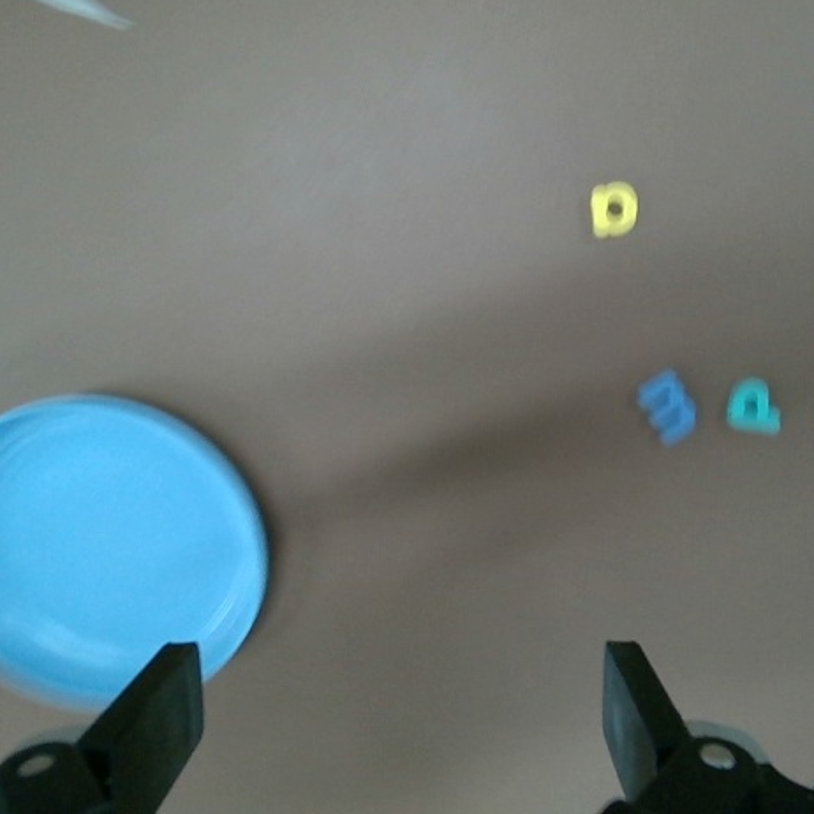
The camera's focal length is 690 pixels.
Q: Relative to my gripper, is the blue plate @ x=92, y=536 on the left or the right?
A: left
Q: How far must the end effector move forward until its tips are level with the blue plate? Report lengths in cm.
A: 25.7 cm
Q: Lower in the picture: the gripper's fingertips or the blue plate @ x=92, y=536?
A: the gripper's fingertips
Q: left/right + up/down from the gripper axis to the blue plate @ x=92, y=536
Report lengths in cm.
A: 21.3 cm to the left, 4.7 cm down
